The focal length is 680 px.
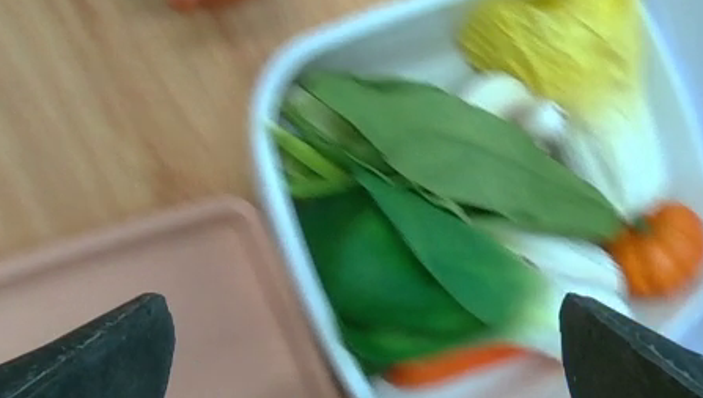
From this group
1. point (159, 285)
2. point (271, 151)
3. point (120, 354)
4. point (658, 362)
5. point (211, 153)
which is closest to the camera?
point (658, 362)

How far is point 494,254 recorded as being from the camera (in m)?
0.374

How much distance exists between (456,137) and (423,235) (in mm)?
85

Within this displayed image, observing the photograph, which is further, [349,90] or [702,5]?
[702,5]

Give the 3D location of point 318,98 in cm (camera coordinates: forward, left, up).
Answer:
(36.1, 1.7, 5.3)

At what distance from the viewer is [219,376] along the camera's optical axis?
375 mm

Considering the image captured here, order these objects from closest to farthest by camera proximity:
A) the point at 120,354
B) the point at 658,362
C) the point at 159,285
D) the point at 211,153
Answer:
the point at 658,362, the point at 120,354, the point at 159,285, the point at 211,153

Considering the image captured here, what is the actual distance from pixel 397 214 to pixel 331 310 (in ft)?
0.194

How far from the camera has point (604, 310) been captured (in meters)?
0.128

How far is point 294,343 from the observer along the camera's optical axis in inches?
15.45

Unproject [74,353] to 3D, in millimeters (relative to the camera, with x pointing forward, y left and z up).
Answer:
(106, 43, -24)

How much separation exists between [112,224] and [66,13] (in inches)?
4.74

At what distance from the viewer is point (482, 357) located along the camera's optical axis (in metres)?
0.440

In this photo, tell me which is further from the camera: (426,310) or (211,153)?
(211,153)

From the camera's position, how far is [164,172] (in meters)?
0.395

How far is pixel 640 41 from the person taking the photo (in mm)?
476

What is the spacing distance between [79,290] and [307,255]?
11.9cm

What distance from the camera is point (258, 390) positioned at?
383 mm

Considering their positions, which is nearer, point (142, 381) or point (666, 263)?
point (142, 381)

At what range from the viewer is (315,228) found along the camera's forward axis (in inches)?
13.96

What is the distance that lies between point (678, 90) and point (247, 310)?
369 millimetres

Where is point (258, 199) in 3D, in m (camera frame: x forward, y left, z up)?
(0.420, 0.057, -0.001)

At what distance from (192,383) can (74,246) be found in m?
0.098
